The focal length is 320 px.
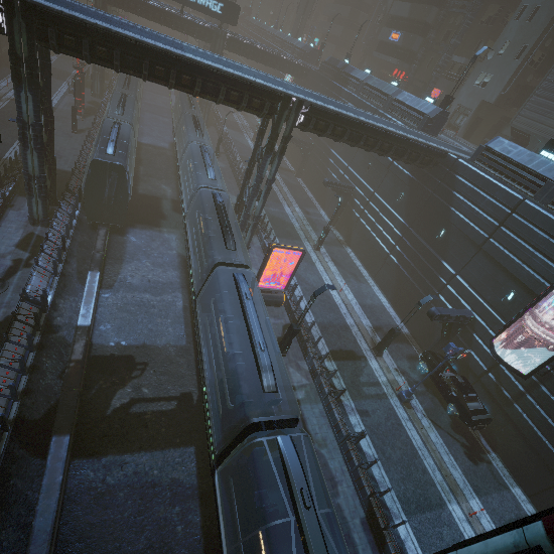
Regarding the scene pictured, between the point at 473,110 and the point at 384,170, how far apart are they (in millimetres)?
15796

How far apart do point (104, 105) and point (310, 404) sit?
41.5m

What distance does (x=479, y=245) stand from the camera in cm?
2183

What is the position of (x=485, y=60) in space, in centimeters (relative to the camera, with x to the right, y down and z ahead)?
(2271, -2363, 3627)

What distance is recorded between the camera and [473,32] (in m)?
39.5

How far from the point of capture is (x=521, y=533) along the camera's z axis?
683 cm

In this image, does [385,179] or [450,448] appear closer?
[450,448]

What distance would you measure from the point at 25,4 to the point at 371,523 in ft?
88.8

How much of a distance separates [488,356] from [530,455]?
5.54 meters

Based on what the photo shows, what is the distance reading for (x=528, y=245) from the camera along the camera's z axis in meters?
19.4

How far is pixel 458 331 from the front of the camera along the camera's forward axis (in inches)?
879

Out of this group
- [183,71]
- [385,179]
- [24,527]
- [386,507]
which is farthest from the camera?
[385,179]

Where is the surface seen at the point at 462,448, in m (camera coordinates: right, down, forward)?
(10.84, 10.06, 19.19)

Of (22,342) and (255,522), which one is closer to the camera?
(255,522)

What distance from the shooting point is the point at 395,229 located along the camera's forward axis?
1129 inches

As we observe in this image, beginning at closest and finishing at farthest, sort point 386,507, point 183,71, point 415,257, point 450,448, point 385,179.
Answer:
point 386,507, point 183,71, point 450,448, point 415,257, point 385,179

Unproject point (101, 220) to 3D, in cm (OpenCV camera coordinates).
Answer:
(-1256, -405, 2259)

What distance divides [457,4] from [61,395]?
53.4 metres

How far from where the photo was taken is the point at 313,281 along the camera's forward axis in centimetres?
2690

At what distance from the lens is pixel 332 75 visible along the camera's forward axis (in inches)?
1623

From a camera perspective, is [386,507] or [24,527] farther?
[386,507]

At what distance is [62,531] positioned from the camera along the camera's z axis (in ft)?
36.4

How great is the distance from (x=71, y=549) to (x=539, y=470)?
73.7 ft
